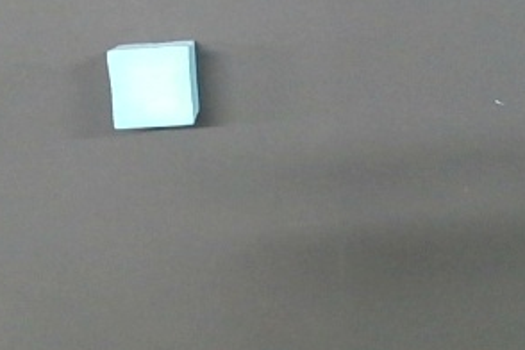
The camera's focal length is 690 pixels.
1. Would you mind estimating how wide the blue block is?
0.064 m
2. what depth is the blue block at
0.513 m
